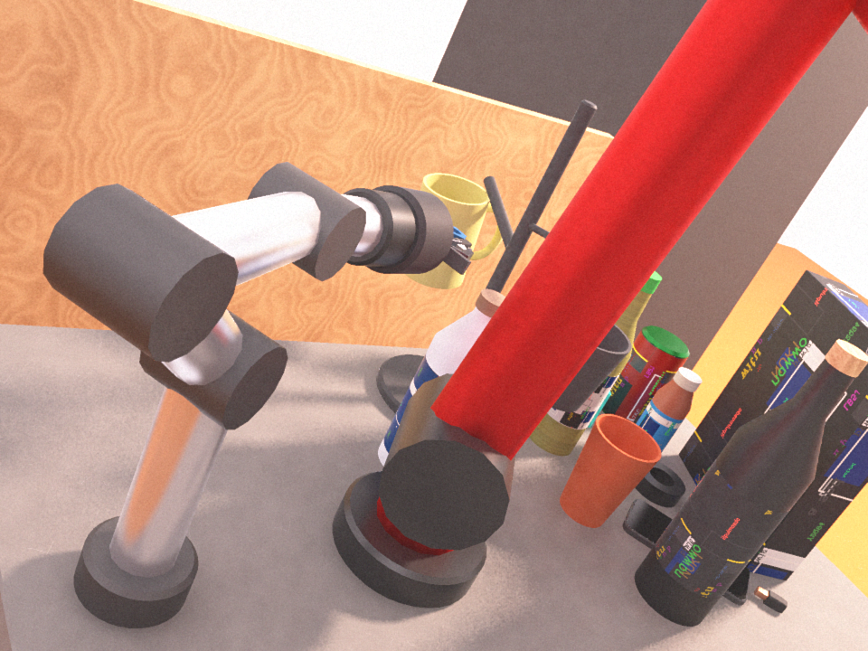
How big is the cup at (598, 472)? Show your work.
True size ≈ 11.6 cm
Endpoints: (564, 511), (638, 427)
Size in the image = √((638 - 564)² + (511 - 427)²) = 112 px
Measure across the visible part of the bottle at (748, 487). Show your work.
True size ≈ 30.6 cm
Endpoints: (653, 609), (858, 349)
Size in the image = √((858 - 653)² + (609 - 349)²) = 331 px
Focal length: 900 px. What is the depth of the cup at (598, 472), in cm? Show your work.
Depth = focal length · true size / size in the image = 900 · 11.6 / 112 = 93.2 cm
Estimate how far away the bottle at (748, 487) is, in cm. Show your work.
Depth = focal length · true size / size in the image = 900 · 30.6 / 331 = 83.2 cm
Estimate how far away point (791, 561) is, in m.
0.976
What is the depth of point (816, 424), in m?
0.764
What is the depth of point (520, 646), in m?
0.734
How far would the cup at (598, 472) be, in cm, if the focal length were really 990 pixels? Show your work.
Depth = focal length · true size / size in the image = 990 · 11.6 / 112 = 102.5 cm
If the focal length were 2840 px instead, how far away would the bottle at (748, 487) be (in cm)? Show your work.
Depth = focal length · true size / size in the image = 2840 · 30.6 / 331 = 262.5 cm
